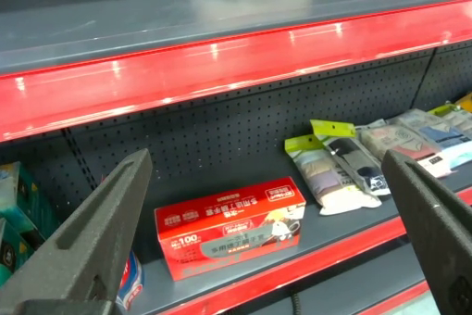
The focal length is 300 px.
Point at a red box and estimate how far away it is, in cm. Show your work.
Position in the image: (224, 228)
Endpoints: (161, 246), (304, 205)
Span in pixels = sqrt((304 - 161)**2 + (246 - 205)**2) = 149 px
Real span ~ 23.8 cm
Depth = focal length * real span / span in pixels = 300 * 23.8 / 149 = 47.9 cm
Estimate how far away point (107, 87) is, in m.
0.215
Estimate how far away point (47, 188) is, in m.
0.605
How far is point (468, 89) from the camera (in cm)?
92.8
